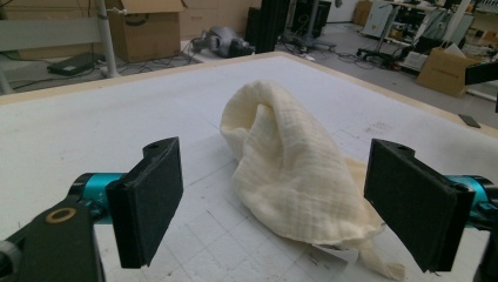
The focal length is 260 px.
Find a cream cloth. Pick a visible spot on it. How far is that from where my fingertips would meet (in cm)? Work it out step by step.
Where the fingertips would meet: pixel (272, 155), depth ~ 11.2 cm
Cream cloth: pixel (297, 190), depth ~ 18.4 cm
Ahead = object depth - fingertip depth = 18.4 - 11.2 = 7.2 cm
Right of the fingertips ~ 2.5 cm
Down from the fingertips ~ 3.0 cm
Straight-line distance = sqrt(ahead**2 + right**2 + down**2) = sqrt(7.2**2 + 2.5**2 + 3.0**2) = 8.2 cm
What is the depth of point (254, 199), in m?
0.200
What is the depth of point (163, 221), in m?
0.081
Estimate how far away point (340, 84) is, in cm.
50.7
